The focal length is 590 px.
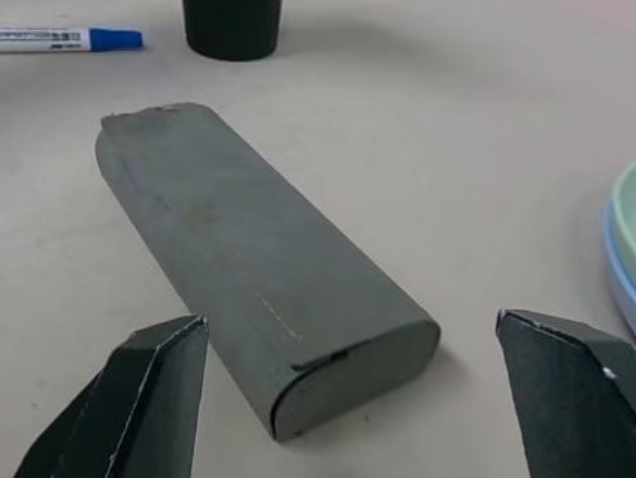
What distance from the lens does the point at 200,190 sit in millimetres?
198

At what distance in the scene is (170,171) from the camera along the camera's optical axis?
0.20 m

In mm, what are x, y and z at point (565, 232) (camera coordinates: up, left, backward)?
(2, -101, -246)

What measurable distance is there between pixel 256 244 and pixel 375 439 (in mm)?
67

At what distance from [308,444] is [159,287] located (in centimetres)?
7.5

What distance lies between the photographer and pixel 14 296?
0.593 feet

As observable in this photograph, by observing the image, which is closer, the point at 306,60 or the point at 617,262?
the point at 617,262

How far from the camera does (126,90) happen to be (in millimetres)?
305

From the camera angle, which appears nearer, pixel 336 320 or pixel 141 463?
pixel 141 463

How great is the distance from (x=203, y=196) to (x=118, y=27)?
233 mm

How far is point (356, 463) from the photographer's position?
5.98 inches

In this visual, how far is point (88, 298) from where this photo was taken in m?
0.19

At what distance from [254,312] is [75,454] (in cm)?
9.3

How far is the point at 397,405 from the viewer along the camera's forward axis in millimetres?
168

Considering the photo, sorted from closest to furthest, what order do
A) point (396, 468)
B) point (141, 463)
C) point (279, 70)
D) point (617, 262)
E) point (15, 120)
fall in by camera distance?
point (141, 463) → point (396, 468) → point (617, 262) → point (15, 120) → point (279, 70)

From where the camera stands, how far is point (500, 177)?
27.7 cm

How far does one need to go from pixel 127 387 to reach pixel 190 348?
0.02 metres

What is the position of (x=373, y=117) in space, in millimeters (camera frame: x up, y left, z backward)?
(63, -29, -314)

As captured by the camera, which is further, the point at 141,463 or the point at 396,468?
the point at 396,468

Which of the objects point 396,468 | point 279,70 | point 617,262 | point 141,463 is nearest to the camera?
point 141,463

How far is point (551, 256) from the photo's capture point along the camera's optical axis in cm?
23.2

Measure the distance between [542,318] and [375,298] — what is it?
69 mm

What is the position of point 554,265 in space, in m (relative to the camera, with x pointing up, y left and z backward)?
(-0.010, -0.090, -0.228)
